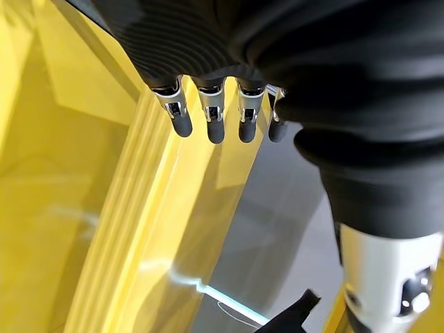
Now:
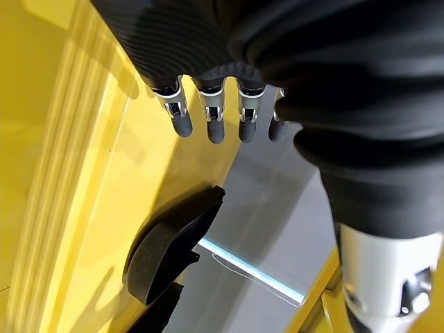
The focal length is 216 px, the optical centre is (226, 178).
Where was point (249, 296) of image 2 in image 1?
out of view
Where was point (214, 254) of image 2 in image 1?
[219, 303]
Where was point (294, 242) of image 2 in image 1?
[300, 285]
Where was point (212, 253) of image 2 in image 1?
[218, 301]
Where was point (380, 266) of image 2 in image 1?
on the gripper
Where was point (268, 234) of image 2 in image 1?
[273, 278]
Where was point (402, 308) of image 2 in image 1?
on the gripper
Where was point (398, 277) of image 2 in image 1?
on the gripper
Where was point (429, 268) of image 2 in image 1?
on the gripper
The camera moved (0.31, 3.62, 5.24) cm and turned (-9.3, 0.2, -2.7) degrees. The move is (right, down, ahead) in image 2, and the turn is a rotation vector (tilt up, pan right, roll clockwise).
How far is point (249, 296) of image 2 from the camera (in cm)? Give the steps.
In image 1: out of view, so can't triangulate
Estimated depth ≈ 89.9 cm
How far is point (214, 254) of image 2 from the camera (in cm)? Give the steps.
In image 1: (219, 303)
Lens distortion: small
With the camera's turn undone = (219, 303) rotated by (9.3, -0.2, 2.7) degrees = (214, 259)
Parallax in y = 259 - 254 = 5 px, too small to triangulate
Estimated depth ≈ 89.0 cm
